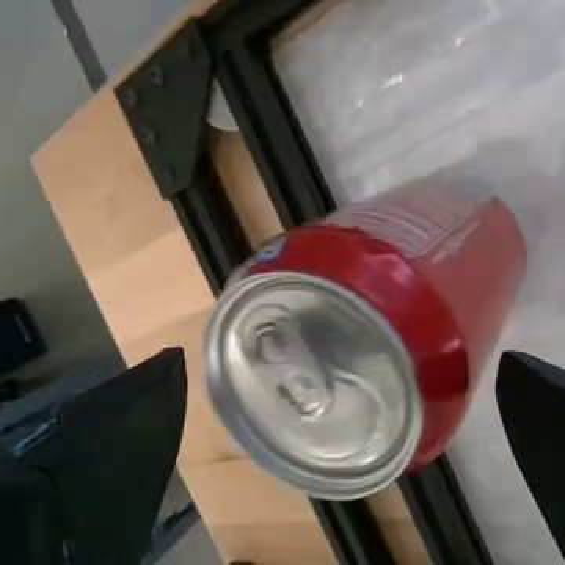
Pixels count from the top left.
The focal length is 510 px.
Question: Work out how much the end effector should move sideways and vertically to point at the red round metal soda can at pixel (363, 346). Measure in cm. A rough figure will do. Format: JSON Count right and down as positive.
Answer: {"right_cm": 1, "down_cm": -1}

